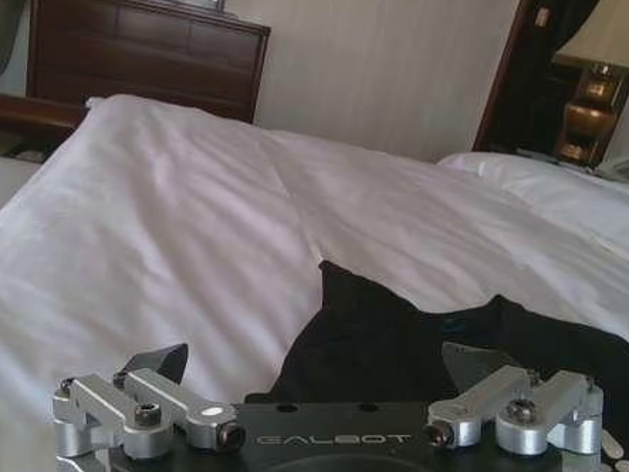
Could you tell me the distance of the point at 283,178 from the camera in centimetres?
101.7

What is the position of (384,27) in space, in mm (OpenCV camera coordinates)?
(429, -1290, 3463)

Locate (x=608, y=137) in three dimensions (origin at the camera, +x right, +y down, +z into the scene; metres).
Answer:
(1.365, -0.460, 2.651)

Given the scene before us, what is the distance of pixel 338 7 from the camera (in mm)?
3361

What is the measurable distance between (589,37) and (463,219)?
5.704 ft

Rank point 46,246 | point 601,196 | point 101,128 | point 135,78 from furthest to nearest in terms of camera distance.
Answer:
point 135,78 → point 601,196 → point 101,128 → point 46,246

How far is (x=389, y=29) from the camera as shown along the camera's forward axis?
347.4 cm

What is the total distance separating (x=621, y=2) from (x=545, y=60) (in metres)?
1.28

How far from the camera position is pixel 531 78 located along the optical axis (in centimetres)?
359.8

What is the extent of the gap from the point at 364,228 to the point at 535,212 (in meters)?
0.62

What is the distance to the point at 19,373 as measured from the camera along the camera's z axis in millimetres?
382

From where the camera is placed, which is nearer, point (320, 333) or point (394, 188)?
point (320, 333)

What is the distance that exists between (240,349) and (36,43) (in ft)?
8.88

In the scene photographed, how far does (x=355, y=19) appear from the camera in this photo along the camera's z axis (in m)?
3.41

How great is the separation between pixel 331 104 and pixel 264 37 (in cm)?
80.3

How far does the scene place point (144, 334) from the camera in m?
0.47

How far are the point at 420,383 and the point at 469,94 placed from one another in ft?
11.65

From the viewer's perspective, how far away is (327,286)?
562 mm

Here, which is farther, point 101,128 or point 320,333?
point 101,128

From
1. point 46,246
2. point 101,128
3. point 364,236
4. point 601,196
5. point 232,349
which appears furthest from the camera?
point 601,196

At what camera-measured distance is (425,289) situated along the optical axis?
713mm

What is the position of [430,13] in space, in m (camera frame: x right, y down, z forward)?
(0.723, -1.386, 3.490)

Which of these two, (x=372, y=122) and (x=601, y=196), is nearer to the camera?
(x=601, y=196)
